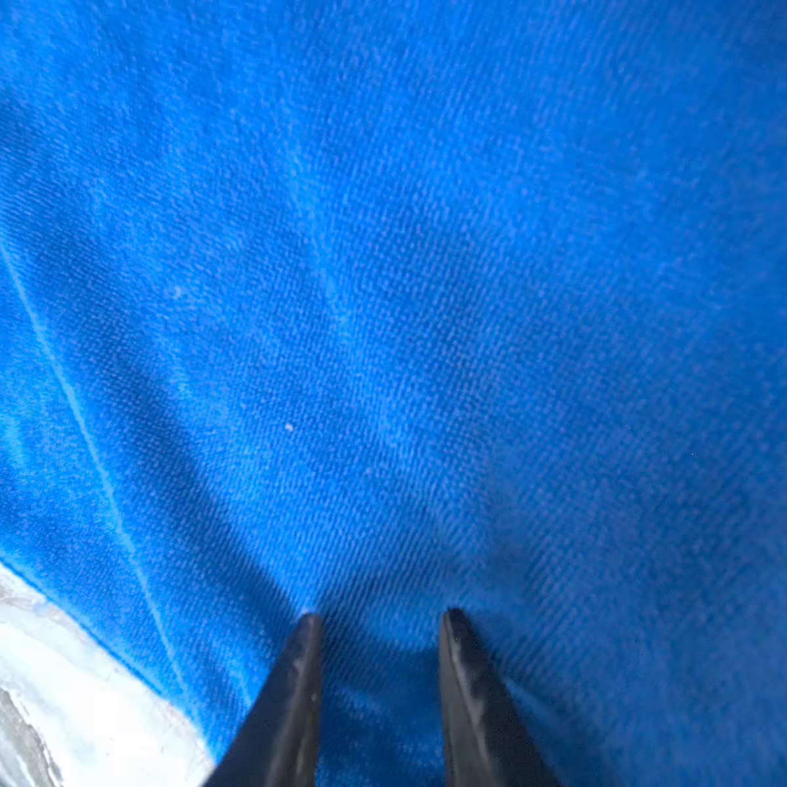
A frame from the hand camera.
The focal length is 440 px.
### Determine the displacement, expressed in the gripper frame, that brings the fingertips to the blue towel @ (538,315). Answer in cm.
Right 2.8 centimetres, up 6.4 centimetres, forward 0.9 centimetres.

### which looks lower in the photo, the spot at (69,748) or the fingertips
The spot at (69,748).

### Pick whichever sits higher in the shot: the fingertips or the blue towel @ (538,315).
The blue towel @ (538,315).

